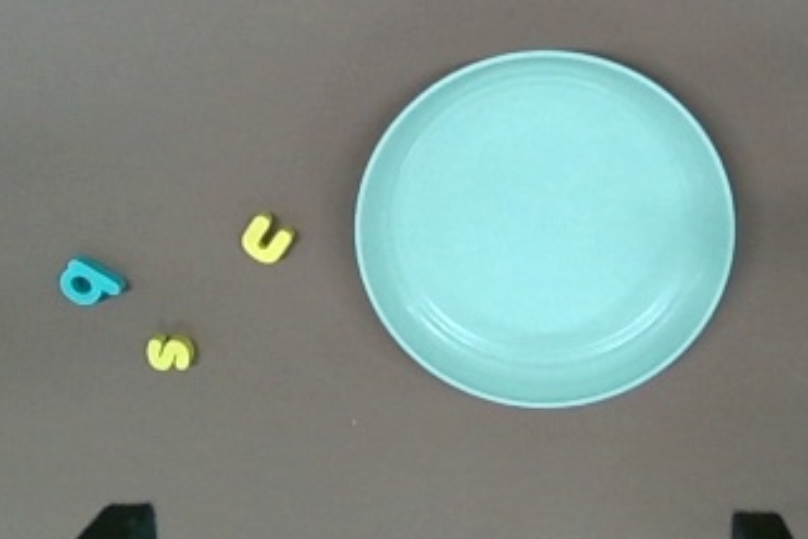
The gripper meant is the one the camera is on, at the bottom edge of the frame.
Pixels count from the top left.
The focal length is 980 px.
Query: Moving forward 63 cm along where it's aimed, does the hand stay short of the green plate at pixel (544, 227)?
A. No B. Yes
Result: A.
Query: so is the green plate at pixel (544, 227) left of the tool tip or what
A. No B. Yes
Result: A.
